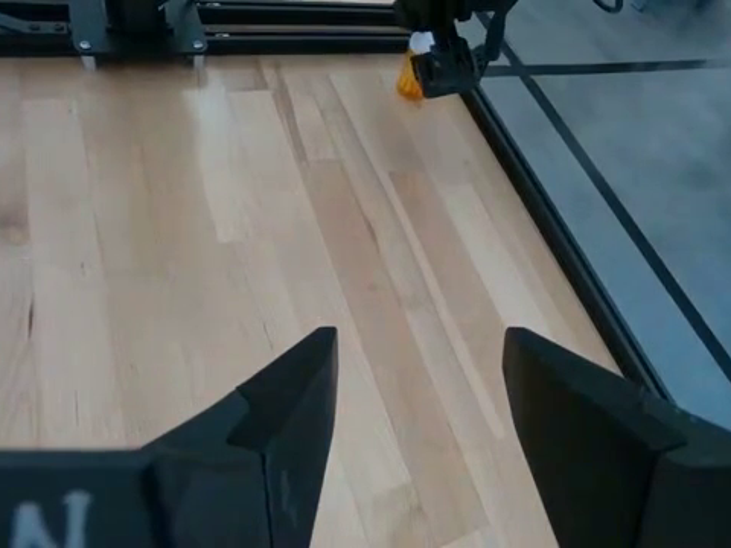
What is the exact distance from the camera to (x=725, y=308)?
175.3 cm

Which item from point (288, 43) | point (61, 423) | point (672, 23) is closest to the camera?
point (61, 423)

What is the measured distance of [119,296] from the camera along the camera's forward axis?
0.394 metres

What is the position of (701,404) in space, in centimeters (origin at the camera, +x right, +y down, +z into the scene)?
(104.6, 40.6, 151.1)

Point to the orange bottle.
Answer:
(408, 79)

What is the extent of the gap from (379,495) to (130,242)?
28.8 cm

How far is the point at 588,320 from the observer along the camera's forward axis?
0.498 m

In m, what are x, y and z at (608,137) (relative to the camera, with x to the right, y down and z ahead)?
(1.048, -0.588, 2.106)

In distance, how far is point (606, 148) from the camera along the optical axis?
2064 mm

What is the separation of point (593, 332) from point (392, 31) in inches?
17.81

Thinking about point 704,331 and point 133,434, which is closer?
point 133,434

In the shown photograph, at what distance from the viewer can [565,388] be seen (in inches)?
3.11

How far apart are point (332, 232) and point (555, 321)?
0.776ft

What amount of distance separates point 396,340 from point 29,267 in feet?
0.984

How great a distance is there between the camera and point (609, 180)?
1962mm

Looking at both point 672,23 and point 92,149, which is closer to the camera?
point 92,149

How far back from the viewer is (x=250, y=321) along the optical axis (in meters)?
0.410

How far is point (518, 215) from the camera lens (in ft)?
1.801
